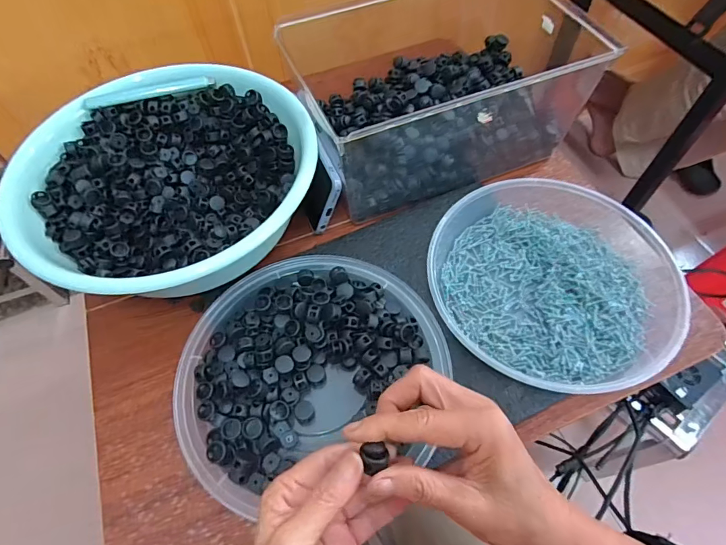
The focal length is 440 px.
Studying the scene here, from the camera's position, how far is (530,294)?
0.426 m

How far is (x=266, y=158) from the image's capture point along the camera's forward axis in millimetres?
494

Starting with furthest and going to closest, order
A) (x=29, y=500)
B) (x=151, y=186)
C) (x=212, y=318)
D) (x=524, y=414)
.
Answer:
(x=29, y=500) > (x=151, y=186) > (x=212, y=318) > (x=524, y=414)

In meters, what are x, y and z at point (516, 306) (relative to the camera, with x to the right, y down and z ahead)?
(0.148, 0.033, 0.422)

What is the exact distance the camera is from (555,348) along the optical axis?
39.4 centimetres

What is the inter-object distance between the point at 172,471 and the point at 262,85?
0.401m

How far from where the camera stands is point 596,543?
23.7 cm

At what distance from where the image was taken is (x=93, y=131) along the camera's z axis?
0.487m

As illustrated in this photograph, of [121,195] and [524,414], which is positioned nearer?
[524,414]

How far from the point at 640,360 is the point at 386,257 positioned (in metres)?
0.251

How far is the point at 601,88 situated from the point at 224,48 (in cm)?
101.7

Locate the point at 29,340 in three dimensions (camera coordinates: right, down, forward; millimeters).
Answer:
(-789, 161, 1035)

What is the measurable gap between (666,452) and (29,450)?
1184 millimetres

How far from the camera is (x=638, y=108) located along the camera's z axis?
1.016m

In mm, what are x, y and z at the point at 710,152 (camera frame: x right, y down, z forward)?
(947, -327, 1192)

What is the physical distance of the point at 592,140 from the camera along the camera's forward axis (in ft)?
4.281

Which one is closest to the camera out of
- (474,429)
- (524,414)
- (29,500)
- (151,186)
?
(474,429)

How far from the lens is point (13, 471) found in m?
0.907

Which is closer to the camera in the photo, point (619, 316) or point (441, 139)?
point (619, 316)

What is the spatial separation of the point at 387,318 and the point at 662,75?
3.021 ft

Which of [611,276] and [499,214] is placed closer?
[611,276]

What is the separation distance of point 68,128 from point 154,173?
110 millimetres

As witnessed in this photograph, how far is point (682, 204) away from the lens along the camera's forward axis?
1.170 meters
